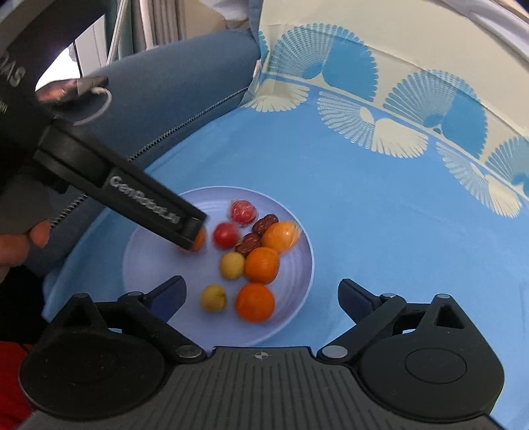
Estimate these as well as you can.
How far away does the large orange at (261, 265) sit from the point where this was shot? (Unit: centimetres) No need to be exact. 23 centimetres.
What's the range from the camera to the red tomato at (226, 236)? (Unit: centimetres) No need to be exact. 25 centimetres.
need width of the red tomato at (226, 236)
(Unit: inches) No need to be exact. 1 inch.
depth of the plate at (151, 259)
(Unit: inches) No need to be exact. 10 inches.
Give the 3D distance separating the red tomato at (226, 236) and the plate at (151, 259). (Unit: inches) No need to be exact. 3 inches.
